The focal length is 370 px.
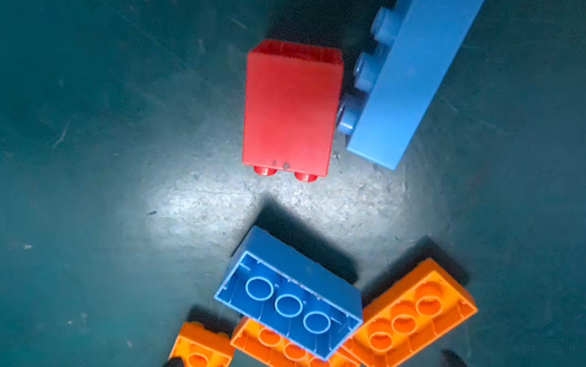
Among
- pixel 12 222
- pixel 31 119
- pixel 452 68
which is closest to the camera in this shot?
pixel 452 68

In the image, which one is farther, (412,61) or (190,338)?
(190,338)

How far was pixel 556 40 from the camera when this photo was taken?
13.9 centimetres

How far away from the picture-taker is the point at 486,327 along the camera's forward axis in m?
0.197

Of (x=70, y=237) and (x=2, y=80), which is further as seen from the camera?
(x=70, y=237)

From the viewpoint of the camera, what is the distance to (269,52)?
120 mm

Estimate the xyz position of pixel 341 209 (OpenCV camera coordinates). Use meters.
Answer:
(0.024, 0.011, 0.176)

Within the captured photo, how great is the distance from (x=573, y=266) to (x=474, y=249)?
0.049 metres

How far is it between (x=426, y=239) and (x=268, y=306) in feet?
0.272

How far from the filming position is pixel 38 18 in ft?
0.497

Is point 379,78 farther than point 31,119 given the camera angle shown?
No

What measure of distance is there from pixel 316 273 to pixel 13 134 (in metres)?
0.156

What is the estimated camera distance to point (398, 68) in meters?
0.116

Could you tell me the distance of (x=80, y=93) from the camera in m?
0.163

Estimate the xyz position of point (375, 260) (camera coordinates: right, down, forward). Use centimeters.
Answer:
(4.2, 3.6, 18.6)

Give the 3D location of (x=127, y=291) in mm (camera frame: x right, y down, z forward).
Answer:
(-92, 56, 207)

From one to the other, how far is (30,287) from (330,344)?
17.3cm

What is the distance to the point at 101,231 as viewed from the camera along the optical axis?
192 millimetres

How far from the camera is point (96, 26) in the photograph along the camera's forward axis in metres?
0.151

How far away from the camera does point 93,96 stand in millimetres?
163

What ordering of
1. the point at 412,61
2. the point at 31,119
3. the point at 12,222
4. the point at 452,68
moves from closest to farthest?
1. the point at 412,61
2. the point at 452,68
3. the point at 31,119
4. the point at 12,222

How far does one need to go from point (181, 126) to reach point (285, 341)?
0.120 m

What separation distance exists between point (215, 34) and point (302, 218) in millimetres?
86
